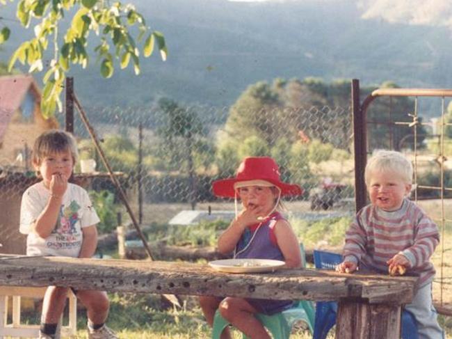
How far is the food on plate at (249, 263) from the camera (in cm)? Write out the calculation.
Opposite edges: (233, 265), (260, 265)
Physical size ≈ 10.7 cm
Size in pixels = 260 − 233 = 27 px
Focal length ≈ 990 px
Distance from the camera = focal length × physical size / size in pixels = 990 × 10.7 / 27 = 392.3 cm
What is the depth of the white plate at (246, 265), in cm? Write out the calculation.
Opposite edges: (208, 265), (284, 265)
Physical size ≈ 29.4 cm
Size in pixels = 284 − 208 = 76 px
Distance from the camera = focal length × physical size / size in pixels = 990 × 29.4 / 76 = 383.0 cm
